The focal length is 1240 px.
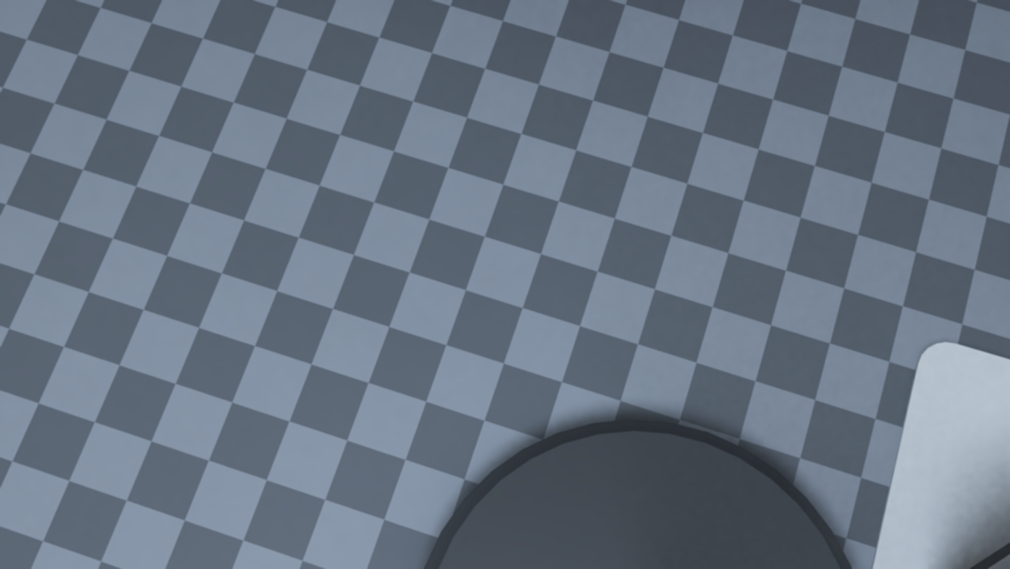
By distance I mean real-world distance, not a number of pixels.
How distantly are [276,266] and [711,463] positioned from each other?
0.568 feet

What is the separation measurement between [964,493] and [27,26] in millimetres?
394

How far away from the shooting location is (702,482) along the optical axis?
1.360 feet

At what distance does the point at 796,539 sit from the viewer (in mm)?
409

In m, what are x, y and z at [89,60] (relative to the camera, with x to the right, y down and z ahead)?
(-0.162, -0.088, 0.486)

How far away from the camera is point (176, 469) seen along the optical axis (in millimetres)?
437

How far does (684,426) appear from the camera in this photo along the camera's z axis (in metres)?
0.425

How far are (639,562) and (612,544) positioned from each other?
0.035 ft

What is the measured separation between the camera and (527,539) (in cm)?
40.9

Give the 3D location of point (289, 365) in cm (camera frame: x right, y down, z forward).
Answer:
(-7.8, 2.9, 44.8)

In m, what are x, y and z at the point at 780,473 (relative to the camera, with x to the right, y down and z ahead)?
(0.093, 0.064, 0.420)

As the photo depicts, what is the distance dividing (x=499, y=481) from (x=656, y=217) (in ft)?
0.390

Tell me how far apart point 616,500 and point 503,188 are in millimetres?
127

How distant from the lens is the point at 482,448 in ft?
1.439

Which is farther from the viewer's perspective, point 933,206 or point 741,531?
point 933,206

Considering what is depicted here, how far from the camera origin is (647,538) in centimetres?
40.9

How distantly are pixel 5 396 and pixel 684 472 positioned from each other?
0.242 metres

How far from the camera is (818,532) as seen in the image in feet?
1.342

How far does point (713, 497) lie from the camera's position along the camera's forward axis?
413mm
